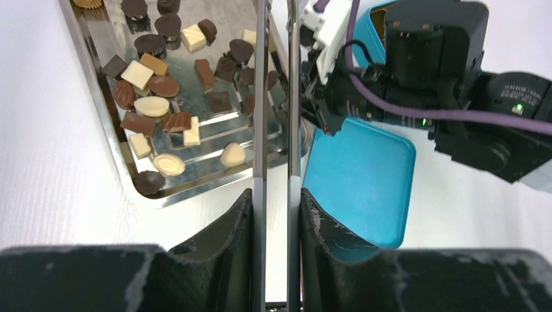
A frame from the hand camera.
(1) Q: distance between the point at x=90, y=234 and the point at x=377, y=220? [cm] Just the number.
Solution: 39.1
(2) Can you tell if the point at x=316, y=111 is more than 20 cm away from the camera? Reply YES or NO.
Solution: YES
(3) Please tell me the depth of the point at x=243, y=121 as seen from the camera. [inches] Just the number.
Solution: 15.4
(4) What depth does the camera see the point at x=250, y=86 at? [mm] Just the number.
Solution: 398
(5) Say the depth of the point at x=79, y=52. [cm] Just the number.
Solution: 33.1
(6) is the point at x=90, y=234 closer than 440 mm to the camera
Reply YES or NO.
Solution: YES
